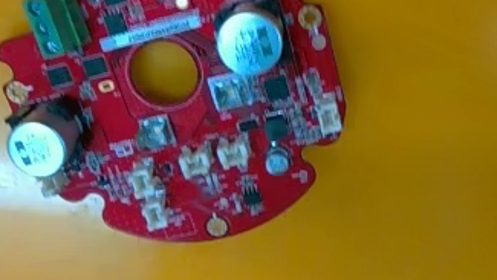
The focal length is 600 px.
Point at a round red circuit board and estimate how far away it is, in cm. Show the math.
Pixel: (170, 84)
Edges: (10, 104), (335, 68)
Size in the image = √((335 − 10)² + (104 − 68)²) = 327 px
True size ≈ 9.1 cm
Distance from the camera = focal length × true size / size in the image = 600 × 9.1 / 327 = 16.7 cm
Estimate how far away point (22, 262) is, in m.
0.210
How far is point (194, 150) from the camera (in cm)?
17.1
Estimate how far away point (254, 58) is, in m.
0.144
